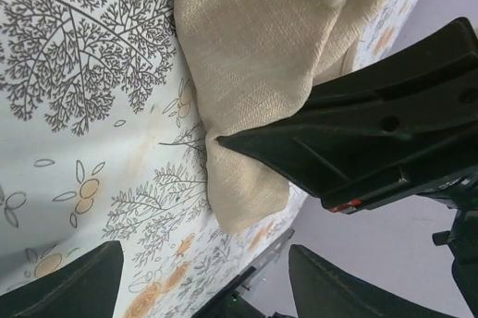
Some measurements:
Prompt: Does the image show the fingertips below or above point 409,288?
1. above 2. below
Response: 1.

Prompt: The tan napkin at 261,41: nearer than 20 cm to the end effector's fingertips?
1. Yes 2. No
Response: 1.

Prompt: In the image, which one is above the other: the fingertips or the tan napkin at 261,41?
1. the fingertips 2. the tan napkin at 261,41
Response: 2.

